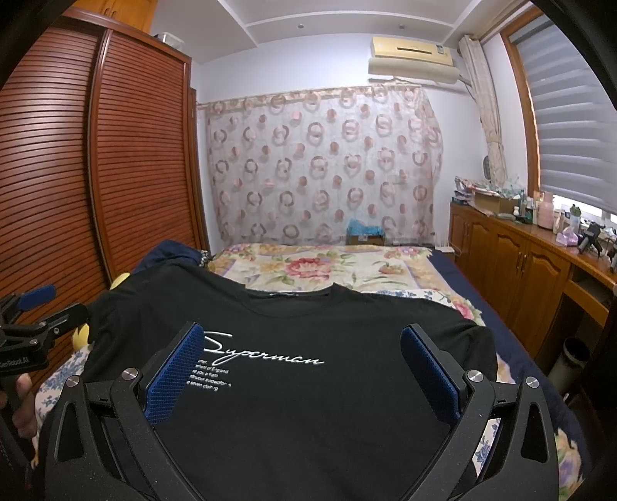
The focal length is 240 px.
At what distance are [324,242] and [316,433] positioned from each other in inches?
84.56

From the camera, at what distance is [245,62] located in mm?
1792

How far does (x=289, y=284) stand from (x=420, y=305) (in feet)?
2.633

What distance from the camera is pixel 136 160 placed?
851mm

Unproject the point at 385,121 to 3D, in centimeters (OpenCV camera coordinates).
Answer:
(75.0, -122.7, 182.5)

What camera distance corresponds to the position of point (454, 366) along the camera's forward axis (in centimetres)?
6.9

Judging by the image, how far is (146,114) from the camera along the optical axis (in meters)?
0.843

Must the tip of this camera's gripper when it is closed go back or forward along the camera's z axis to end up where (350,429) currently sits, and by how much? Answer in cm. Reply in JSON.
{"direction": "forward", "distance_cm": 6.5}

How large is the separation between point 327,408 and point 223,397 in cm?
12.5

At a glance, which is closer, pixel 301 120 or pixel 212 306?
pixel 212 306

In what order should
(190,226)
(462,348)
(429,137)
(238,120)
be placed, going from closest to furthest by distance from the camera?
(462,348) → (190,226) → (429,137) → (238,120)

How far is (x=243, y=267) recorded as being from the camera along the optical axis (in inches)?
52.80

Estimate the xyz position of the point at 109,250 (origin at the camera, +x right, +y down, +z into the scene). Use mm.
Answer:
(-794, -22, 738)

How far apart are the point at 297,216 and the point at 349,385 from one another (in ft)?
6.839

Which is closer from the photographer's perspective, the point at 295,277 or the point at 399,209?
the point at 295,277

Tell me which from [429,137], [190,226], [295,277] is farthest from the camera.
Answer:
[429,137]

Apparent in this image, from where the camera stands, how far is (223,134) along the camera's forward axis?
6.820ft

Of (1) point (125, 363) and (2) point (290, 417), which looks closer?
(2) point (290, 417)

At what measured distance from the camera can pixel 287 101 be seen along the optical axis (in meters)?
1.900

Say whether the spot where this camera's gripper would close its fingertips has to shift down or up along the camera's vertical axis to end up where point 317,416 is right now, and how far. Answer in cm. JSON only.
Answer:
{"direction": "down", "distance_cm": 13.8}

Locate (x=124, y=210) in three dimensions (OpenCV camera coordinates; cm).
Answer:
(-78.6, -20.0, 81.8)

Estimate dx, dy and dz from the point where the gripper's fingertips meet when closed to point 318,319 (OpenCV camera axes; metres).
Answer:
(0.026, 0.070, 0.260)

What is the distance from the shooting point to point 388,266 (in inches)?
49.13

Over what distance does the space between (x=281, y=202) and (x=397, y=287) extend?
1.526m

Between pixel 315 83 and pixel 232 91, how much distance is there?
846mm

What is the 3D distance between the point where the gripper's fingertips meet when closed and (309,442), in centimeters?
15.7

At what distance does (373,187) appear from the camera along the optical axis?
206.9 cm
